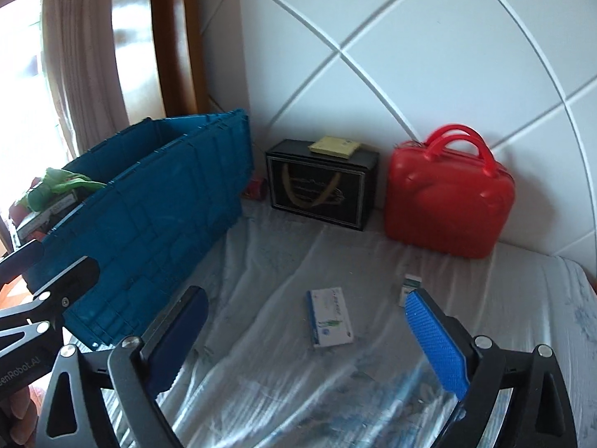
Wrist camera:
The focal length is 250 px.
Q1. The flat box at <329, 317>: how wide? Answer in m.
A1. I'd say 0.069 m.

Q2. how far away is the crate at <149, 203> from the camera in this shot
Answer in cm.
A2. Somewhere near 34.1 cm.

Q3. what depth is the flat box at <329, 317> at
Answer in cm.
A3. It's about 42.5 cm away.

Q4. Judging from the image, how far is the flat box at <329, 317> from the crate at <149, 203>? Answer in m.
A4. I'd say 0.359 m.

